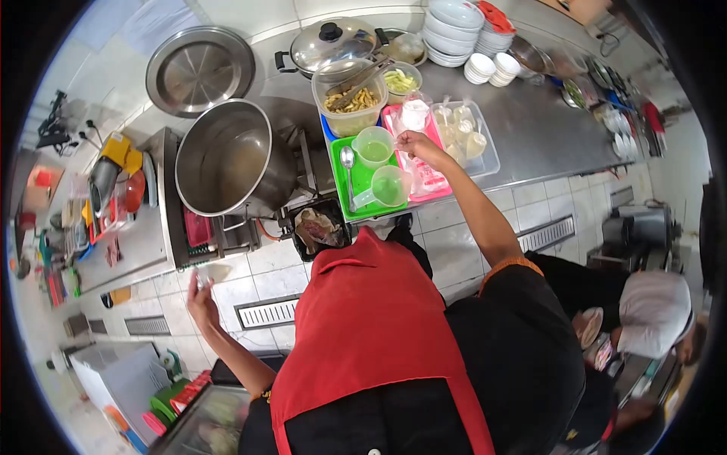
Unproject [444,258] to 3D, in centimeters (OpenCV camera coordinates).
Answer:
(55.8, 15.1, 155.8)

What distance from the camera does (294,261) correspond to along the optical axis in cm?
154.8

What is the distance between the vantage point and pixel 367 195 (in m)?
0.545

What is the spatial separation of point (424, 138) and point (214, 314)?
638mm

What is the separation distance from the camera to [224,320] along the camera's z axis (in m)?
1.564

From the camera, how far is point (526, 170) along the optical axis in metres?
0.665

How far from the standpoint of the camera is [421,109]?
20.57 inches

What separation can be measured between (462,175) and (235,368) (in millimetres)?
648

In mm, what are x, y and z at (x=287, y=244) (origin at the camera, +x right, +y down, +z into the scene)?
(-525, 52, 1521)

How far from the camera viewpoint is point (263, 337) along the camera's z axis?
58.78 inches

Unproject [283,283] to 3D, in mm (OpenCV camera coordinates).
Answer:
(-562, 328, 1532)

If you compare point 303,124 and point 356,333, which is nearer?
point 356,333

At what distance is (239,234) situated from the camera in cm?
133.4

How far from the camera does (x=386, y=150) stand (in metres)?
0.606

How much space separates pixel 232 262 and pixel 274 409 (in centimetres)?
157.8

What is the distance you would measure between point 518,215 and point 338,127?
161.1cm

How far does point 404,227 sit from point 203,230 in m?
1.106

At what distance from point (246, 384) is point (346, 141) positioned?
2.189 feet

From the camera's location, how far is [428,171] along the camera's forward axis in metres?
0.610
